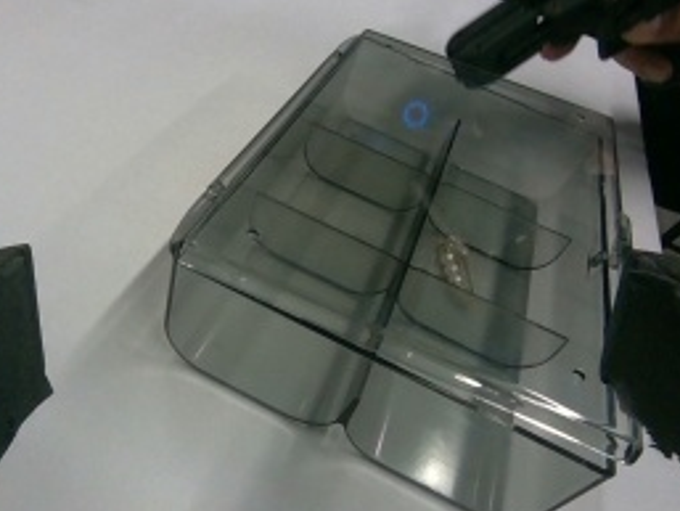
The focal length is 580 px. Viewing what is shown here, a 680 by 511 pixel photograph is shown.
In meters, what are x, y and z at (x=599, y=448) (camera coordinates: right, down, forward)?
(0.062, 0.046, 0.147)

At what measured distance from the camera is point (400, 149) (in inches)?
12.14

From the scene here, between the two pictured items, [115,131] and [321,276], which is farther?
[115,131]

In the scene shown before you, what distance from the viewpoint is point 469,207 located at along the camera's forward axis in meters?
0.25

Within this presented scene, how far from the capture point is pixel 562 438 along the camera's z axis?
0.481 ft

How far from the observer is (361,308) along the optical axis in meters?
0.22

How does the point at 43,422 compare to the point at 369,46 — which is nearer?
the point at 43,422

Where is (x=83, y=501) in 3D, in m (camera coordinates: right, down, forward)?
(-0.066, 0.064, 0.142)

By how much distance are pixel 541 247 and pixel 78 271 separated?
0.19 m

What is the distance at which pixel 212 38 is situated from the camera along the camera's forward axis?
13.12 inches

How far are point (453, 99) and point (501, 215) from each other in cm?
6.9

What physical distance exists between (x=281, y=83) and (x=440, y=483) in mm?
229

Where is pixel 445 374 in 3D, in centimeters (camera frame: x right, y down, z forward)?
(2.6, 3.0, 15.0)

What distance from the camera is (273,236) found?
21.5 cm

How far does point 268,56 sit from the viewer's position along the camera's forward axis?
33.8 cm

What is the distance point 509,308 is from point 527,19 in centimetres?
14.2

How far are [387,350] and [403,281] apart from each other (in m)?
0.06

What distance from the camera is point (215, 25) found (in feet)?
1.14

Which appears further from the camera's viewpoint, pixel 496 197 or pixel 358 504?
pixel 496 197

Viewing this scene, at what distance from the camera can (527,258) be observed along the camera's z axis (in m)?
0.26

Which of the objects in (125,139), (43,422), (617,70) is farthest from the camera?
(617,70)

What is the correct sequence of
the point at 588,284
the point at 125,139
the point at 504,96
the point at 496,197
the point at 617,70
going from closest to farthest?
1. the point at 588,284
2. the point at 125,139
3. the point at 504,96
4. the point at 496,197
5. the point at 617,70

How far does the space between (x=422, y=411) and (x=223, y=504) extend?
0.06 meters
